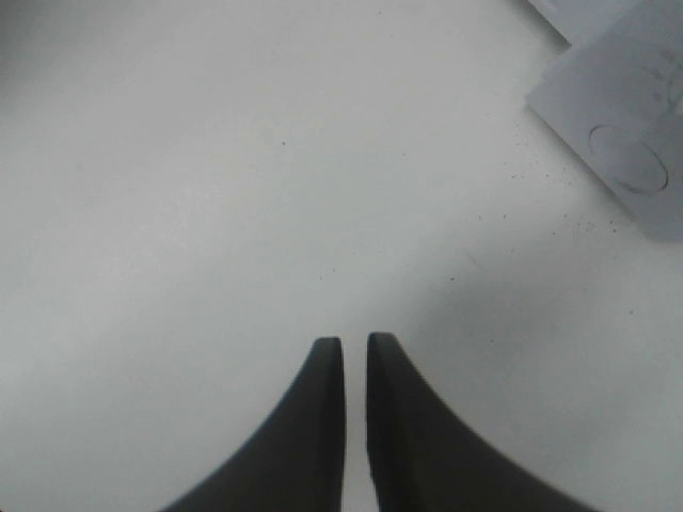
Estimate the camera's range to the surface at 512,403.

25.3cm.

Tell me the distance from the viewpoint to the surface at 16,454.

25.4cm.

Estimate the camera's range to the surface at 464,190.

25.8cm.

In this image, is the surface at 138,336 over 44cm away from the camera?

No.

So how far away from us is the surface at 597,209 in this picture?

25.7cm.

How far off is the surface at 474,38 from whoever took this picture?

26.2cm.

